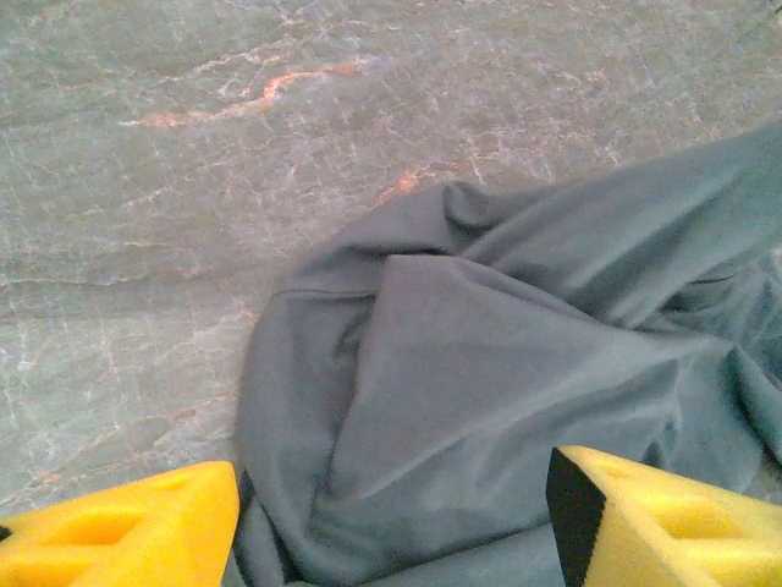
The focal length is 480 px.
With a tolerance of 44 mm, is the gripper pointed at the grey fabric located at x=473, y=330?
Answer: no
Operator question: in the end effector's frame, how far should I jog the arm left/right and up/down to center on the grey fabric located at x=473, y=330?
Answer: right: 43 mm / down: 54 mm
